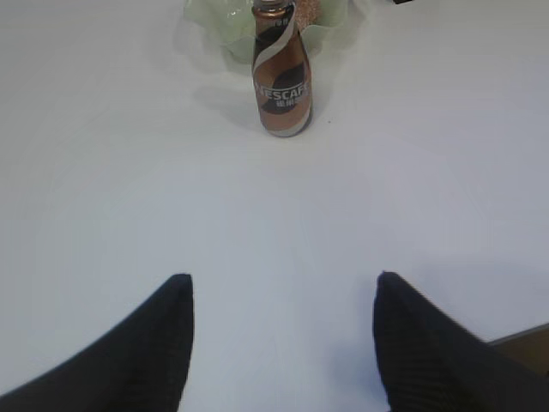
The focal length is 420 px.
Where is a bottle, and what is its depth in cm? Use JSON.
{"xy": [280, 69], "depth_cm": 38.4}
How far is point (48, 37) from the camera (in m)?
0.621
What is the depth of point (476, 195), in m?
0.387
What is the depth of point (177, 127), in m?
0.480
